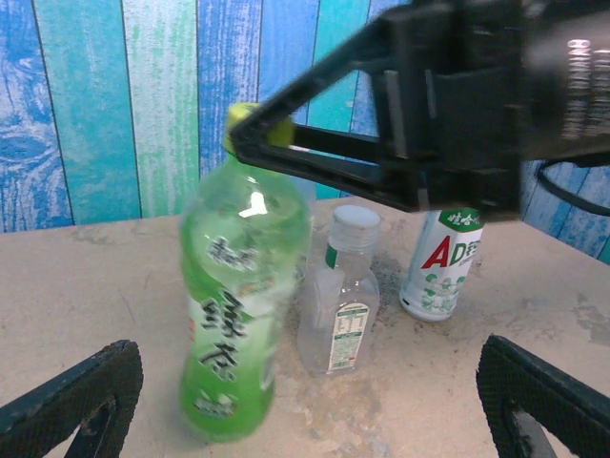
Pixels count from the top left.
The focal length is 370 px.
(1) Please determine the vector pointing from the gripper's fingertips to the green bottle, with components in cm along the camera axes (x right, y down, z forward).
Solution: (-4.3, 1.1, 9.4)
